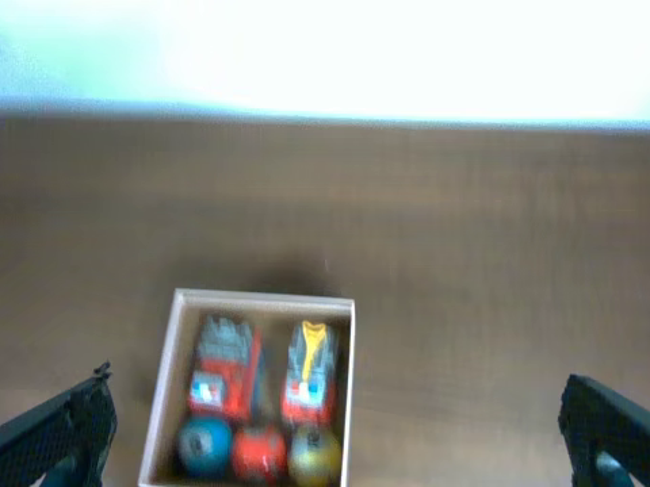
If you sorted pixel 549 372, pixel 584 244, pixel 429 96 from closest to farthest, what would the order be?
pixel 549 372, pixel 584 244, pixel 429 96

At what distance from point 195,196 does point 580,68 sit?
0.526 m

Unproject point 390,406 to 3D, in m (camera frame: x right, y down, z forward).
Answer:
(0.076, 0.188, 0.504)

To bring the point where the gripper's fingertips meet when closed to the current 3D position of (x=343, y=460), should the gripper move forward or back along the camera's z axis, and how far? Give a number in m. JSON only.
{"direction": "forward", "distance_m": 0.313}

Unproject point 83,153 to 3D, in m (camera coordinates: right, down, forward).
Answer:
(-0.373, -0.139, 0.675)

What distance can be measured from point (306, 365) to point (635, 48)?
50.7 cm

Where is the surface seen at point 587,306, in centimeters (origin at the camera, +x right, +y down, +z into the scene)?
(31.6, 7.6, 52.6)

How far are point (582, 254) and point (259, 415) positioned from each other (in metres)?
0.444

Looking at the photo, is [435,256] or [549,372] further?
[435,256]

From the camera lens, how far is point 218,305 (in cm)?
49.7

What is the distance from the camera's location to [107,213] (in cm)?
63.3

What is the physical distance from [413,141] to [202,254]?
1.109 ft

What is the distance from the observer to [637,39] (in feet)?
1.567

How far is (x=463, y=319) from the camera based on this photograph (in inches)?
21.00

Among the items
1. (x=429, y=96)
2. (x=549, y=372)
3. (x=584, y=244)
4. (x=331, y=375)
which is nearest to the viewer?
(x=331, y=375)

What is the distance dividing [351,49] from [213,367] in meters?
0.410

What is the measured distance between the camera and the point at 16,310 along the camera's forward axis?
1.933ft

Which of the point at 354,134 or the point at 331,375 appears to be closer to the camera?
the point at 331,375

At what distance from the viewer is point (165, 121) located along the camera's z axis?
68.5 centimetres

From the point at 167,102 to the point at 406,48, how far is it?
1.206 ft

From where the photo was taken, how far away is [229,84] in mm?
625

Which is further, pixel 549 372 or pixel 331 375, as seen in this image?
pixel 549 372

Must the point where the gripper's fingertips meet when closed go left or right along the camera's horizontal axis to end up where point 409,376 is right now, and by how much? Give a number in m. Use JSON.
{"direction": "right", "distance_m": 0.099}

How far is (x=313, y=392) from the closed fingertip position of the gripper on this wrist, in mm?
370

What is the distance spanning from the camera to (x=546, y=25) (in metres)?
0.477

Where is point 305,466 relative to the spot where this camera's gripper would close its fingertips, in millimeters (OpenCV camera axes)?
(-19, 186, 339)

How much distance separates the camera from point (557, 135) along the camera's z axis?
617mm
